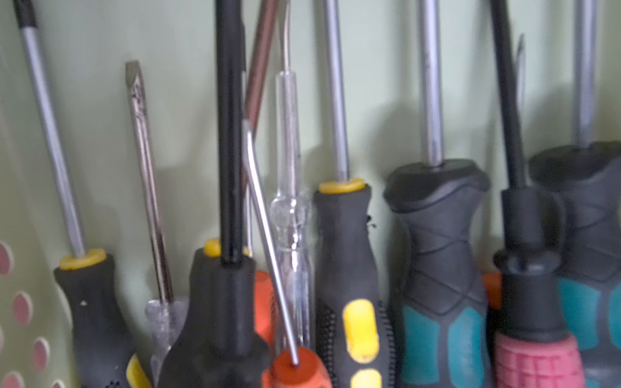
the spot at (x=532, y=373) z distance from camera: 12.6 cm
the spot at (x=426, y=286) observed depth: 12.8 cm
the spot at (x=596, y=18) to the spot at (x=463, y=306) straight line: 9.6 cm
depth reading for the spot at (x=503, y=337): 13.3 cm
the spot at (x=469, y=382) range from camera: 12.9 cm
distance from the spot at (x=426, y=286) to the spot at (x=503, y=337): 3.0 cm
sensor-to-spot at (x=463, y=306) distance: 12.7 cm
